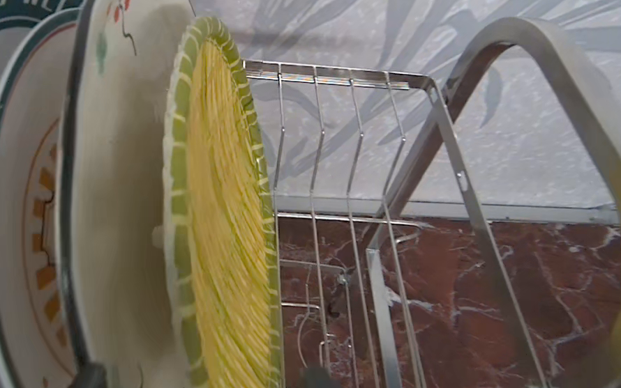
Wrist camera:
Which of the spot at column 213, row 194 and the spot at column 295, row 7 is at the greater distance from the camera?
the spot at column 295, row 7
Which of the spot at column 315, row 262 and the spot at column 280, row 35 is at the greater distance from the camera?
the spot at column 315, row 262
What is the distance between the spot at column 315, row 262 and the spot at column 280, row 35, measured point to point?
It comes to 27.4 centimeters.
